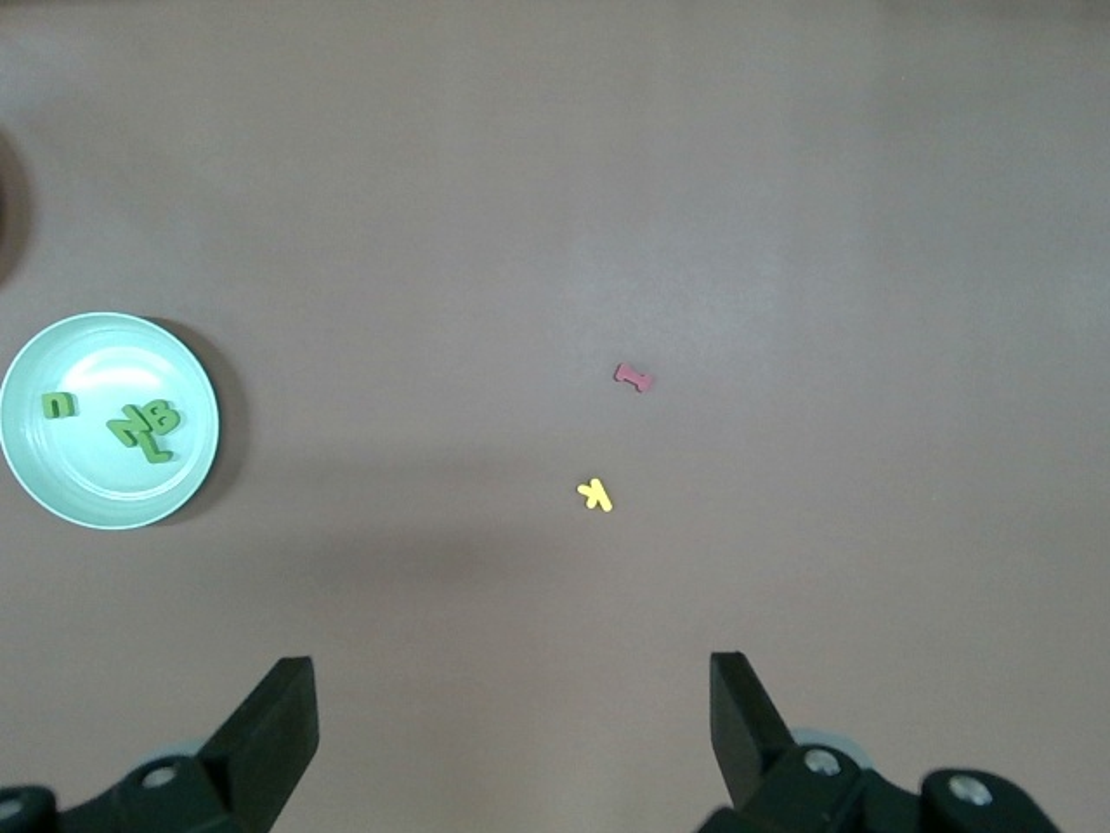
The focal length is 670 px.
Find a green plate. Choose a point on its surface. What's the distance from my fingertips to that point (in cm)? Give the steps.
Where the fingertips would meet: at (515, 663), depth ≈ 16.4 cm
Green plate: at (113, 360), depth ≈ 58.5 cm
Ahead = object depth - fingertip depth = 58.5 - 16.4 = 42.1 cm
Right of the fingertips ≈ -38.2 cm
Down from the fingertips ≈ -11.2 cm
Total distance = sqrt(ahead^2 + right^2 + down^2) = sqrt(42.1^2 + (-38.2)^2 + (-11.2)^2) = 57.9 cm
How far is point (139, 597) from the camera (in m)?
0.610
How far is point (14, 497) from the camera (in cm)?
60.1
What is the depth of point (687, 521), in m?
0.610
